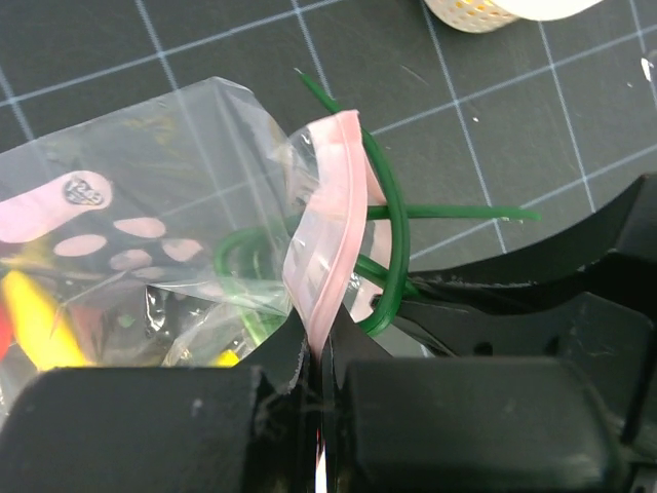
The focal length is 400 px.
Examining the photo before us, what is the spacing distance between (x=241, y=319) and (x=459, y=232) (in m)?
0.198

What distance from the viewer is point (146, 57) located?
0.288 metres

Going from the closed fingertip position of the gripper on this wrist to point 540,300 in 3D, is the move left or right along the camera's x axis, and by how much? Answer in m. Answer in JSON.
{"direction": "right", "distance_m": 0.063}

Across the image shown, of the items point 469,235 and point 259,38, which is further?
point 469,235

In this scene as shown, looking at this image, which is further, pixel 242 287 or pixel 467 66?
pixel 467 66

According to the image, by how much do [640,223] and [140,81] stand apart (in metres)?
0.310

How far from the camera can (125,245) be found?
286 millimetres

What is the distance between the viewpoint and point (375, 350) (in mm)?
89

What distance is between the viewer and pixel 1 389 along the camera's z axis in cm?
27.3

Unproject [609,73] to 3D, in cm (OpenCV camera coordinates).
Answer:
(26.4, -16.5, 37.6)

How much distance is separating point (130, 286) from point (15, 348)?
0.080 m

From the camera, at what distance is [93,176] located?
0.280m

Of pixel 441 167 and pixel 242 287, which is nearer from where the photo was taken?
pixel 242 287

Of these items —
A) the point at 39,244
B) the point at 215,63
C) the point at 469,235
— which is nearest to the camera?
the point at 39,244

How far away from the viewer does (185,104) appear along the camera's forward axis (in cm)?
29.6

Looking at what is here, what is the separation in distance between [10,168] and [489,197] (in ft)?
1.203

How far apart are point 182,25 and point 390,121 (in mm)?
173

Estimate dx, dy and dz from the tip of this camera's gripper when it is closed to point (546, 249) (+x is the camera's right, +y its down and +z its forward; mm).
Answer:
(65, -18, -36)

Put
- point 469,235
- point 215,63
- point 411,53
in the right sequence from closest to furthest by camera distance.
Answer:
point 215,63
point 411,53
point 469,235

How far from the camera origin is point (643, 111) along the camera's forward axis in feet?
1.270

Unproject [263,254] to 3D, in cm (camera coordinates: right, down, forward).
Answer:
(-5.0, 0.4, 30.5)

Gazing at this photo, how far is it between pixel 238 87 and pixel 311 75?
0.058 meters

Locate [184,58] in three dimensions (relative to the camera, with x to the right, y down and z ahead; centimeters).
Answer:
(-10.7, -14.0, 29.3)

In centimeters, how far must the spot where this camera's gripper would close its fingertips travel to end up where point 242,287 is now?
16.1

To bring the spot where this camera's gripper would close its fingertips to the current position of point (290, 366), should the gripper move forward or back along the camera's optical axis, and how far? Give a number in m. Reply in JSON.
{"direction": "back", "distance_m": 0.069}

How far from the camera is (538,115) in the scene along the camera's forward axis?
0.362m

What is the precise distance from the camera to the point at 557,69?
1.191ft
